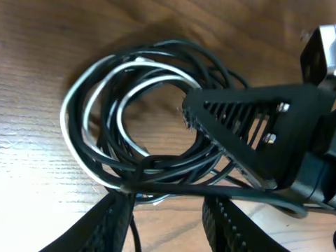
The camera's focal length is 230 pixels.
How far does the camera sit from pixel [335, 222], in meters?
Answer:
0.435 meters
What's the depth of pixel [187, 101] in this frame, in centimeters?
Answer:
15.8 centimeters
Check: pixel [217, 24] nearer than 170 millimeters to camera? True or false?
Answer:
false
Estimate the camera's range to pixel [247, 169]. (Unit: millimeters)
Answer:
133 millimeters
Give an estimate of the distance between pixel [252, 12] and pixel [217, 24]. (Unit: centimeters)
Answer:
4.8 centimeters
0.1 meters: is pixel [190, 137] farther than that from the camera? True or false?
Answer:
true
